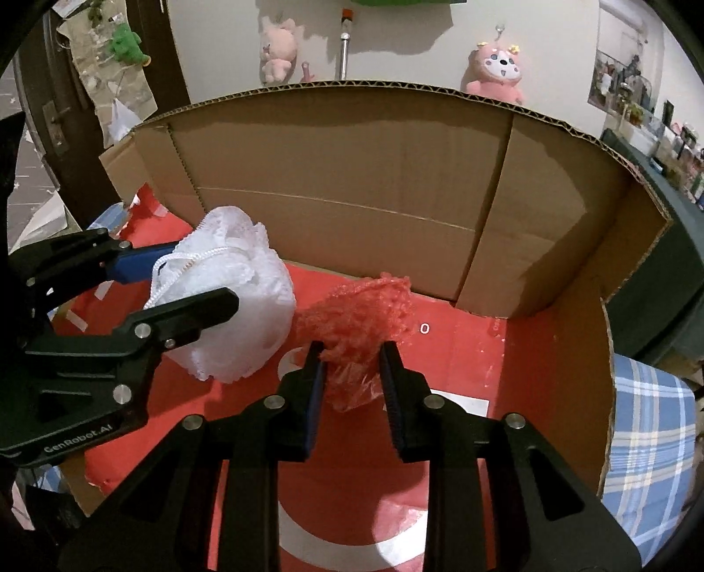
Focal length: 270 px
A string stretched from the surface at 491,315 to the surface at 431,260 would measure 64 millimetres.
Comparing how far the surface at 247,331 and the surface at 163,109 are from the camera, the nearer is the surface at 247,331.
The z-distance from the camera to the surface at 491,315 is 174 millimetres.
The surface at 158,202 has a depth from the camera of 213 millimetres.
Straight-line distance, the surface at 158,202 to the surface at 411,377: 269 millimetres.
